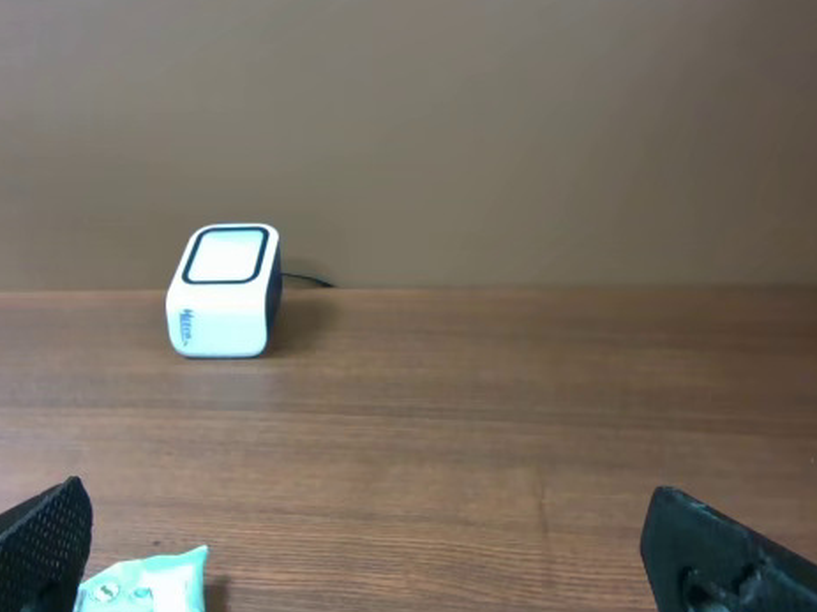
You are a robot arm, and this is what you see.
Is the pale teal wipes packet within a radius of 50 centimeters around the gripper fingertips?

Yes

